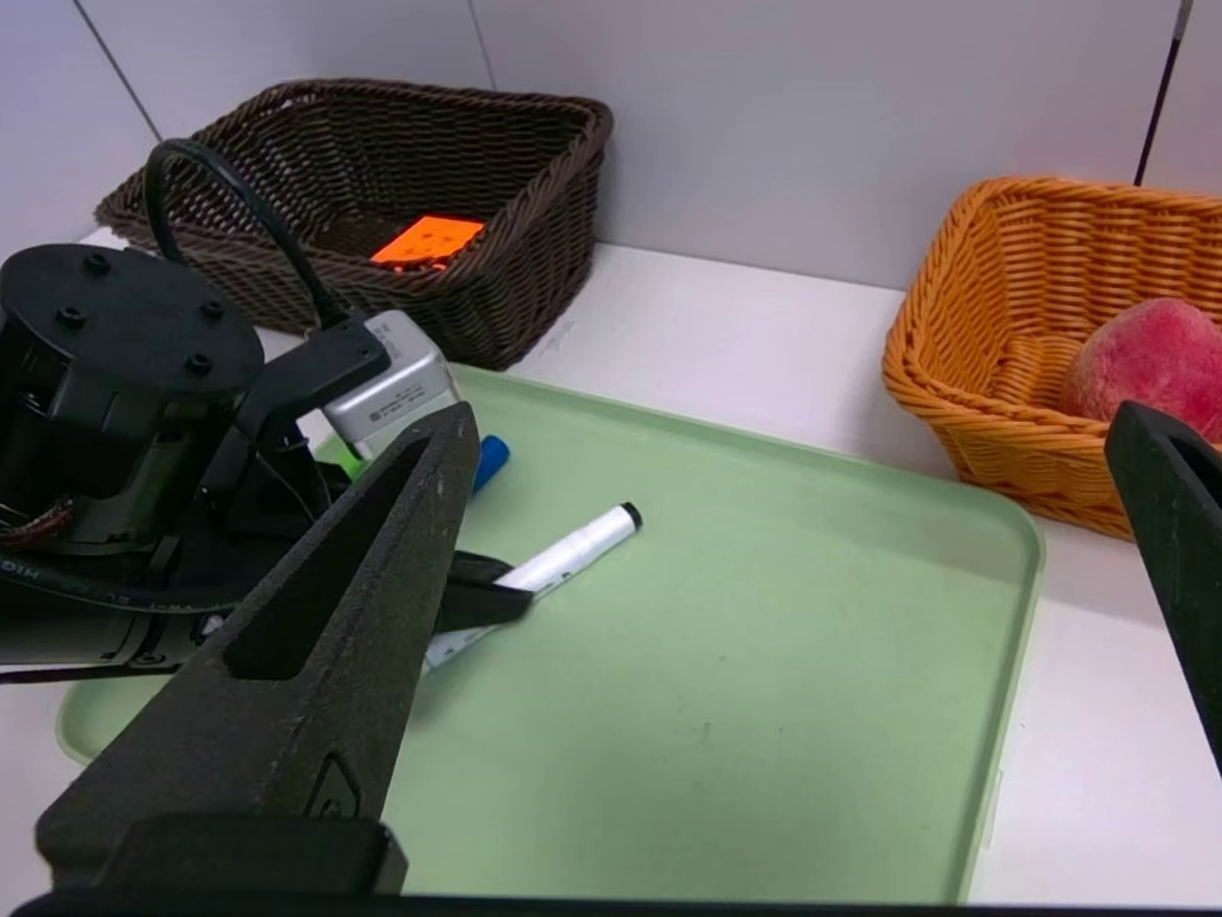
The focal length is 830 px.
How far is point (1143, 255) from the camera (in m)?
0.43
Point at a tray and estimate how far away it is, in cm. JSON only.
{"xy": [714, 740], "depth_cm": 33.4}
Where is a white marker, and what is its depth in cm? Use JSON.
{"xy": [584, 545], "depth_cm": 39.3}
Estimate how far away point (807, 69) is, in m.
0.46
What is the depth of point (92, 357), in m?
0.19
